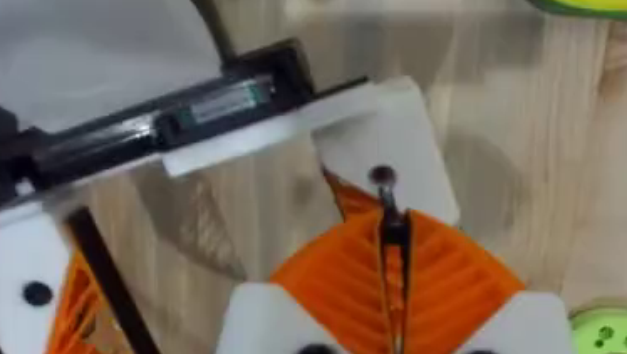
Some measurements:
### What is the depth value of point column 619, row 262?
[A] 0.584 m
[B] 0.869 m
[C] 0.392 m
[C]

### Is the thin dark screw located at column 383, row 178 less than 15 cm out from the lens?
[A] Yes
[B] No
[B]

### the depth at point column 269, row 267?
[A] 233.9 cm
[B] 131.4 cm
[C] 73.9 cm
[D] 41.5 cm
[D]

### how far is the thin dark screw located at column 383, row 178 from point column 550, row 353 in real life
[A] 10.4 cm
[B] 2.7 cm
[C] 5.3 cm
[A]

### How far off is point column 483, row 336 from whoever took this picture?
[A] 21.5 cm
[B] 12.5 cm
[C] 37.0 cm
[B]

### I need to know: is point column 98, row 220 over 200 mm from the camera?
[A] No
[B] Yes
[B]

